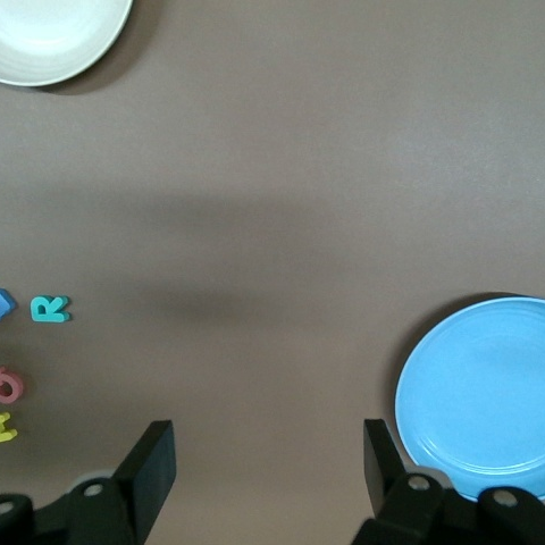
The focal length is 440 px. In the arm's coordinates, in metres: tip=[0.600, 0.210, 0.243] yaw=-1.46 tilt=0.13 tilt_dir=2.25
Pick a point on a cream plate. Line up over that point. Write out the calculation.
Cream plate: pixel (18, 42)
Spot straight below the gripper: (312, 289)
Error right in the image ≈ -0.256 m
Error up in the image ≈ 0.222 m
Image right, in the arm's axes = (cos(yaw), sin(yaw)) = (cos(-1.46), sin(-1.46)) = (0.111, -0.994)
Image up, in the arm's axes = (-sin(yaw), cos(yaw)) = (0.994, 0.111)
Move = error right × image right + error up × image up = -0.256 × (0.111, -0.994) + 0.222 × (0.994, 0.111) = (0.192, 0.279) m
New position = tip + move = (0.600, 0.210) + (0.192, 0.279) = (0.792, 0.489) m
Length of the move = √(0.192² + 0.279²) = 0.339 m
Lined up before moving (within 0.02 m)? 0.339 ≥ 0.02, so no
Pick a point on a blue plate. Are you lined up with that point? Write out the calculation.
Blue plate: pixel (513, 391)
Spot straight below the gripper: (312, 289)
Error right in the image ≈ 0.184 m
Error up in the image ≈ -0.093 m
Image right, in the arm's axes = (cos(yaw), sin(yaw)) = (cos(-1.46), sin(-1.46)) = (0.111, -0.994)
Image up, in the arm's axes = (-sin(yaw), cos(yaw)) = (0.994, 0.111)
Move = error right × image right + error up × image up = 0.184 × (0.111, -0.994) + (-0.093) × (0.994, 0.111) = (-0.072, -0.193) m
New position = tip + move = (0.600, 0.210) + (-0.072, -0.193) = (0.528, 0.017) m
Length of the move = √((-0.072)² + (-0.193)²) = 0.206 m
Lined up (within 0.02 m)? 0.206 ≥ 0.02, so no
